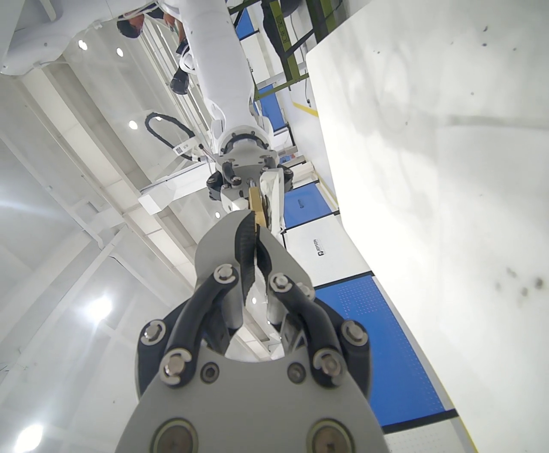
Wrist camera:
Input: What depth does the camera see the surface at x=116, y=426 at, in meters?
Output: 2.522 m.
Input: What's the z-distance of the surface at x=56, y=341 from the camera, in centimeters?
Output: 222.3 cm.
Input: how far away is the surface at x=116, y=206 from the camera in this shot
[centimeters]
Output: 358.3 cm.
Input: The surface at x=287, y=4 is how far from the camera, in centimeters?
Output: 174.2 cm.
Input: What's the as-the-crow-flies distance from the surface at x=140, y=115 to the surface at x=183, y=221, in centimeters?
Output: 241.1 cm.
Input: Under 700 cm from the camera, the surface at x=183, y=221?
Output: Yes.
